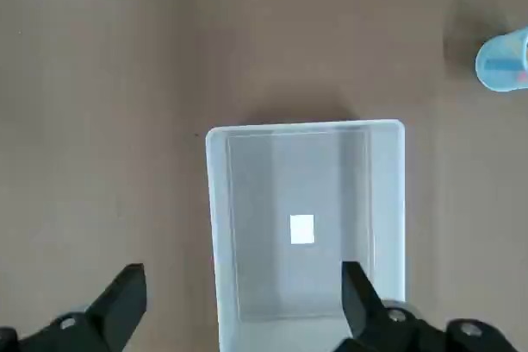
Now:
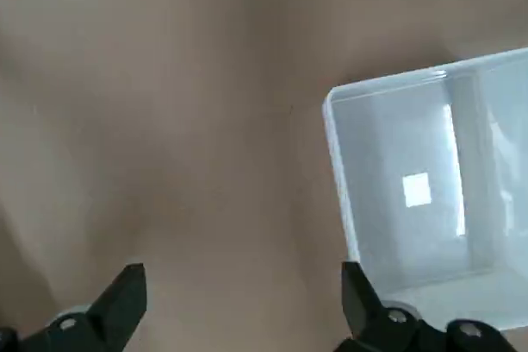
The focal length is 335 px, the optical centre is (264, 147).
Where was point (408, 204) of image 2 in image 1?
[292, 242]
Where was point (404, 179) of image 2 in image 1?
[291, 217]
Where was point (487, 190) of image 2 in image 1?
[366, 239]
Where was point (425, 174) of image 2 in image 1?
[312, 216]
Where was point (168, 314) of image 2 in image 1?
[54, 311]
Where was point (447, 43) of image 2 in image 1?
[347, 99]
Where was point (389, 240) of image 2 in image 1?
[271, 272]
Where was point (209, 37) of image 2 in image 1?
[129, 59]
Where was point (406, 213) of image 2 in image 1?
[289, 249]
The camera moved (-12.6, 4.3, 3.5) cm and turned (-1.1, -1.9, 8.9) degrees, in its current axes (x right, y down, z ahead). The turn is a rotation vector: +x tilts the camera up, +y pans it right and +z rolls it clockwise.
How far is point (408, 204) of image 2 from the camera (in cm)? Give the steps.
Same point in image 1: (292, 242)
Lens distortion: small
Corrected for the turn = (292, 242) rotated by (1.1, 1.9, -8.9) degrees = (317, 229)
Shift in x = 317 - 408 = -91 px
Pixels from centre = 317 - 264 = 53 px
Depth = (focal length × move right - pixels from centre × move ahead) / shift = (335 × (-12.6) - 53 × 3.5) / (-91) = (-4221 - 185.5) / (-91) = -4406.5 / (-91) = 48.4 cm
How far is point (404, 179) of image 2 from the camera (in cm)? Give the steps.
Same point in image 1: (291, 217)
Lens distortion: small
Corrected for the turn = (291, 217) rotated by (1.1, 1.9, -8.9) degrees = (312, 205)
Shift in x = 312 - 404 = -92 px
Pixels from centre = 312 - 264 = 48 px
Depth = (focal length × move right - pixels from centre × move ahead) / shift = (335 × (-12.6) - 48 × 3.5) / (-92) = (-4221 - 168) / (-92) = -4389 / (-92) = 47.7 cm
